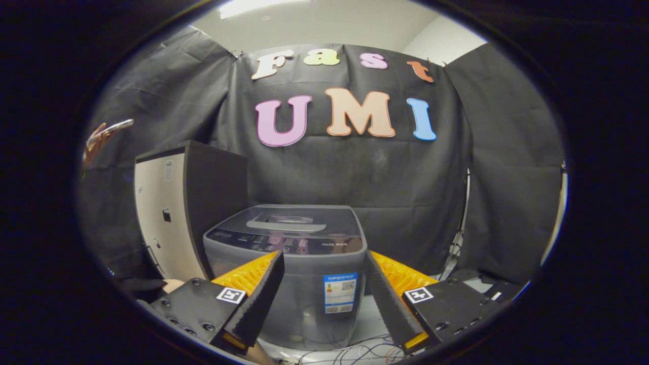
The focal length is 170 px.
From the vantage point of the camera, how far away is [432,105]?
2.327 feet

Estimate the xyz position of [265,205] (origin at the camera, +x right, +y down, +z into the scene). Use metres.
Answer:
(-0.247, 0.073, 0.611)

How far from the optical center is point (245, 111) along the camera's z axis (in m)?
0.732

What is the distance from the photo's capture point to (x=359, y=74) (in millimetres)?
696

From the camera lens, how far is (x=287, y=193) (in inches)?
30.01

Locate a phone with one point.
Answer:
(121, 125)

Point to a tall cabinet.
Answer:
(174, 212)

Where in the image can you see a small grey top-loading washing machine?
[288,274]

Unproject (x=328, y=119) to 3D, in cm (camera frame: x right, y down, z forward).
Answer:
(-0.4, -37.6, 72.4)

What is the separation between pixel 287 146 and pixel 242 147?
26.0 cm

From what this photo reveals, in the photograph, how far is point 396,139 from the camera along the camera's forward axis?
73.1 centimetres

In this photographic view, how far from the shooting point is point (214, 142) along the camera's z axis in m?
0.728

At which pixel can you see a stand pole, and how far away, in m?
(462, 224), 0.793 m

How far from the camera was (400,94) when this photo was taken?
0.707 meters

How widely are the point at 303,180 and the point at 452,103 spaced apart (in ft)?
3.534

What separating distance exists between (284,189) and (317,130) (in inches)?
14.11

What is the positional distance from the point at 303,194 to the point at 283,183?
0.110 m

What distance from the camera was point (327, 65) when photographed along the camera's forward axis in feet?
2.288
